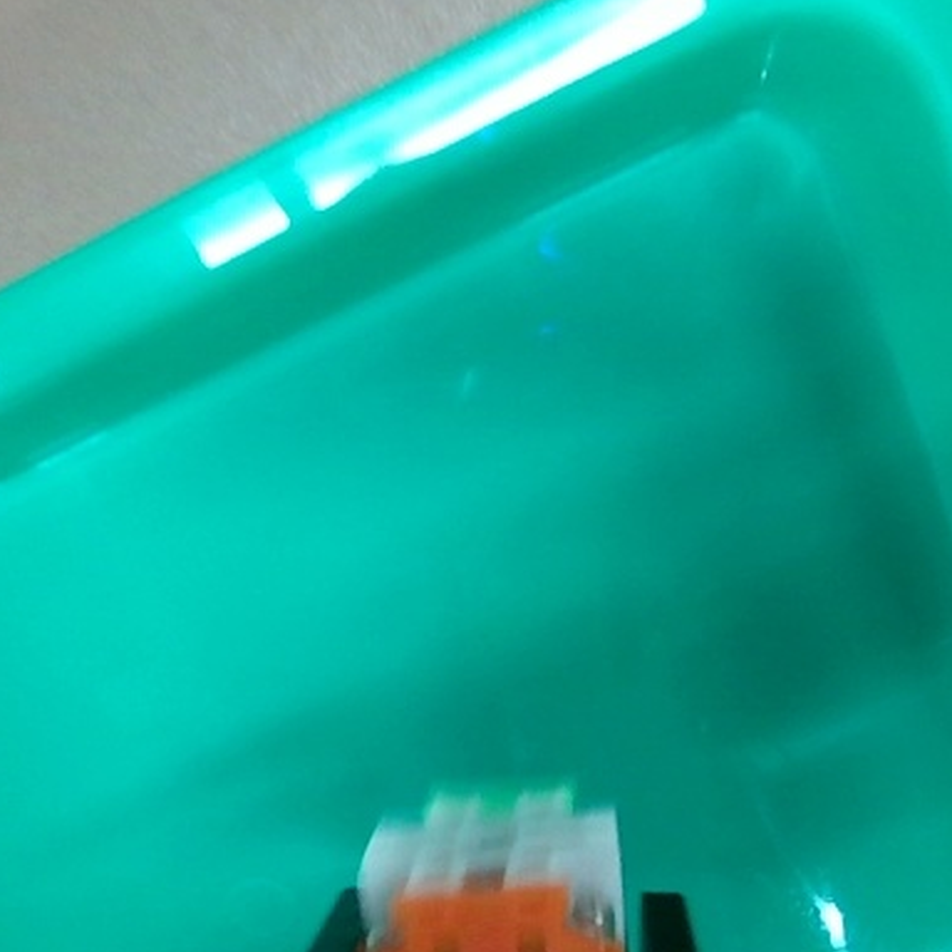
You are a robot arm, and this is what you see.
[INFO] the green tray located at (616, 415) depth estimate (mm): 181
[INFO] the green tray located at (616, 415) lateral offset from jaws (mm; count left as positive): -19
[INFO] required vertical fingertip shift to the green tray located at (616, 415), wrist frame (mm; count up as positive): 92
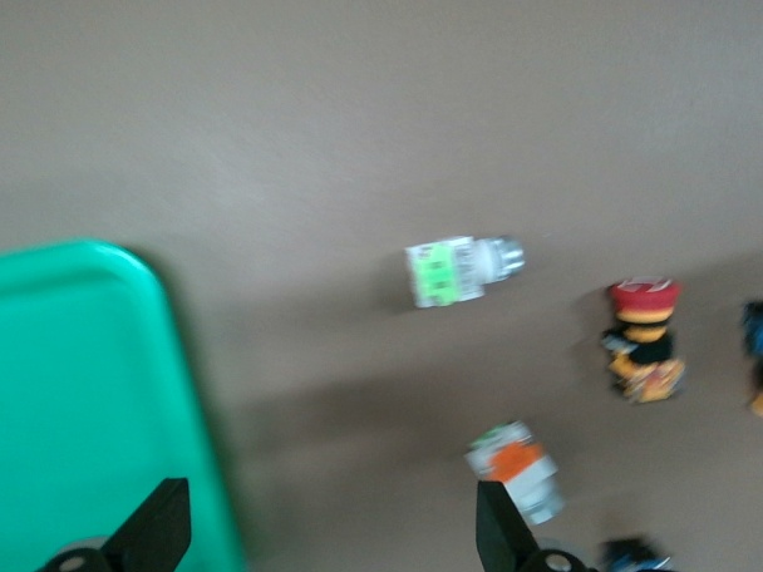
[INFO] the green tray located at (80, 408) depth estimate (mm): 298
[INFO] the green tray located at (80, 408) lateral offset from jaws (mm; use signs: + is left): 165
